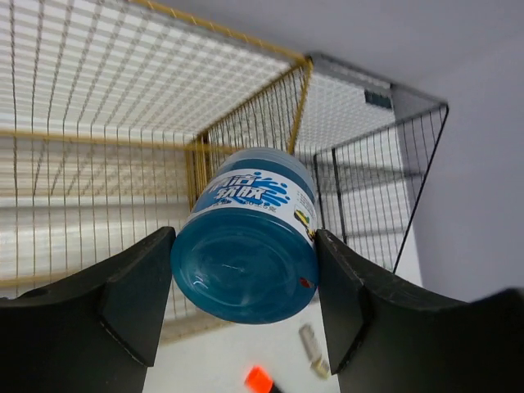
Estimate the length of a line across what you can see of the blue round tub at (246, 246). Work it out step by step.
Actual size ~ 5.5 cm
Opposite edges: (178, 235), (313, 235)
Apparent size = 313 - 178 = 135 px
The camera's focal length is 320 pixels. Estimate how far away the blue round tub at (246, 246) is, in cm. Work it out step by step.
Distance from the camera = focal length * actual size / apparent size = 320 * 5.5 / 135 = 13.0 cm
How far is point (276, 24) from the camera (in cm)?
54.1
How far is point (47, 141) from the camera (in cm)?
34.4
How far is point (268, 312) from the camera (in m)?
0.138
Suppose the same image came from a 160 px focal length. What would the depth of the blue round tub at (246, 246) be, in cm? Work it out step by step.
Distance from the camera = focal length * actual size / apparent size = 160 * 5.5 / 135 = 6.5 cm
